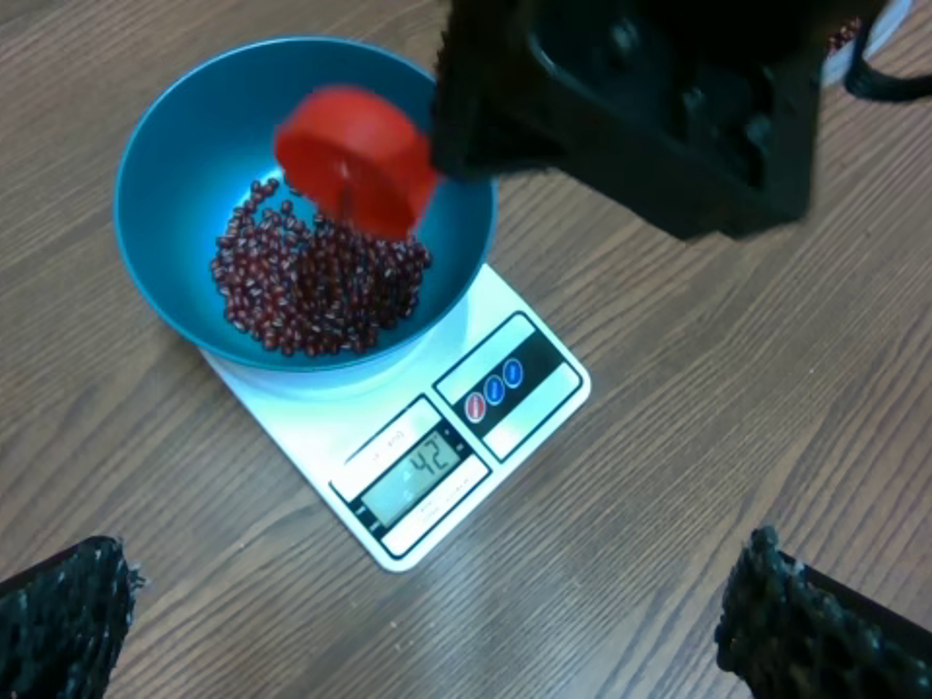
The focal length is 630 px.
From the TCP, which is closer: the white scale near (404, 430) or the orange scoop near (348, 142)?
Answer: Of the orange scoop near (348, 142) and the white scale near (404, 430), the fingertips are closer to the orange scoop.
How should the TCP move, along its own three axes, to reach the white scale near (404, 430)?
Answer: In the gripper frame, the offset from the fingertips to the white scale near (404, 430) is 19 mm to the left, 110 mm down and 207 mm forward.
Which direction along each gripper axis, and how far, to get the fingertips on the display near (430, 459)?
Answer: The hand-frame displacement from the fingertips to the display near (430, 459) is 5 mm to the left, 123 mm down and 199 mm forward.
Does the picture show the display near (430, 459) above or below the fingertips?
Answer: The display near (430, 459) appears above the fingertips in the picture.
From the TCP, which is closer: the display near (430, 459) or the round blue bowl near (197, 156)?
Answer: Of the round blue bowl near (197, 156) and the display near (430, 459), the fingertips are closer to the display.
